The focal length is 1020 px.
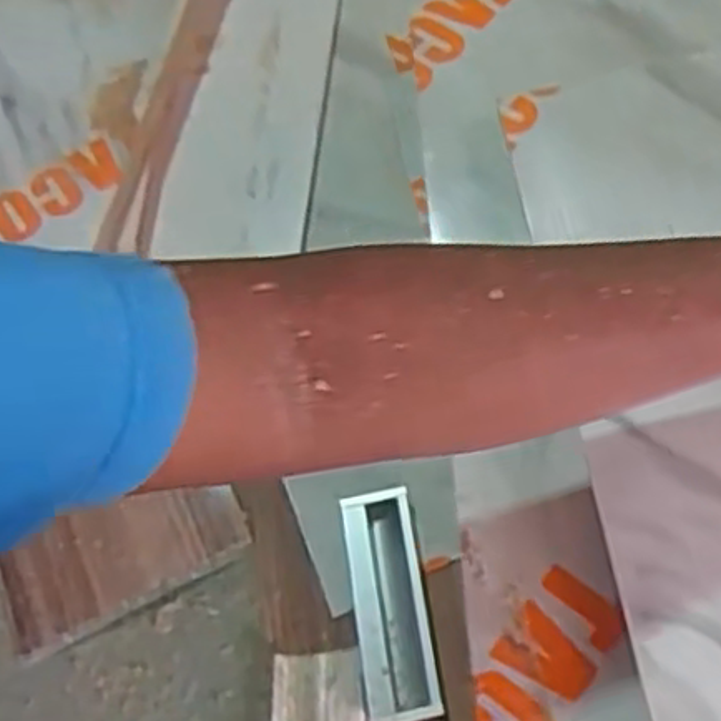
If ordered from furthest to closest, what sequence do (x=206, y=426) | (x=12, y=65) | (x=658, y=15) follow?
(x=12, y=65)
(x=658, y=15)
(x=206, y=426)

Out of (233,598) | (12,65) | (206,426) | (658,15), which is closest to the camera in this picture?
(206,426)

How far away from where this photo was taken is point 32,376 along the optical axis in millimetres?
291

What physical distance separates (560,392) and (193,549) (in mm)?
327

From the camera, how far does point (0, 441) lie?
0.295 metres

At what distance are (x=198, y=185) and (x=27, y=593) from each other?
29.8cm

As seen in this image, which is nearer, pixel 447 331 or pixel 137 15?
pixel 447 331

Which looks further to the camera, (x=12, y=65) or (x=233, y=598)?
(x=12, y=65)

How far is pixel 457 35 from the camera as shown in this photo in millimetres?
612

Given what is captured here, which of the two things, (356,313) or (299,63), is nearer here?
(356,313)

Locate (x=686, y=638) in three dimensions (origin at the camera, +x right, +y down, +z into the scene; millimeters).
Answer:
(134, 114, 406)

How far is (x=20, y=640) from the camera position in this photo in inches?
25.73

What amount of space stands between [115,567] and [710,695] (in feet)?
1.209

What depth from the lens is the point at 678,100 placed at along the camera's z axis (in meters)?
0.523

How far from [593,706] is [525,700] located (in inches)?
1.17

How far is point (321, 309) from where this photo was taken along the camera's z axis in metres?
0.357

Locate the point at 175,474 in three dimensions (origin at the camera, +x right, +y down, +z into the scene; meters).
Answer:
(-0.058, 0.037, 0.359)

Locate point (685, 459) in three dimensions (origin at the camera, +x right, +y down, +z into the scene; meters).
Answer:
(0.144, 0.044, 0.435)

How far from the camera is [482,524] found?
0.470m

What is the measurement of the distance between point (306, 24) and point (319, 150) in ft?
0.423

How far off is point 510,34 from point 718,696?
15.53 inches

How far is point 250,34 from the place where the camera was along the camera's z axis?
835 millimetres

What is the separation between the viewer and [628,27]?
1.827 ft
